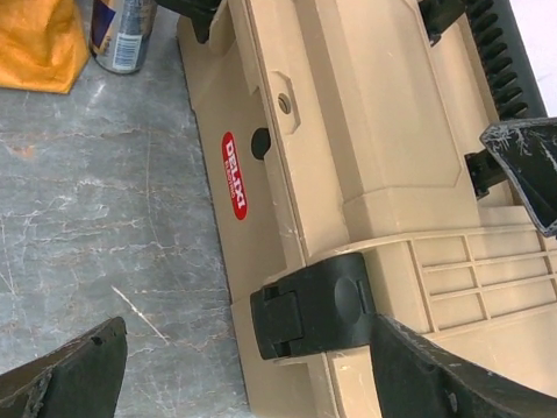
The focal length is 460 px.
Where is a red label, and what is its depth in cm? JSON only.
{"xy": [235, 178], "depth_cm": 36.8}
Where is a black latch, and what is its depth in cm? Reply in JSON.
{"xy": [318, 310], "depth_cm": 25.0}
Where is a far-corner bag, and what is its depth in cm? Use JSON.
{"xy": [15, 39], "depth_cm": 36.3}
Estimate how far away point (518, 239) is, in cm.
30.1
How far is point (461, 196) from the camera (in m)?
0.282
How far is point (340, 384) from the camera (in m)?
0.251
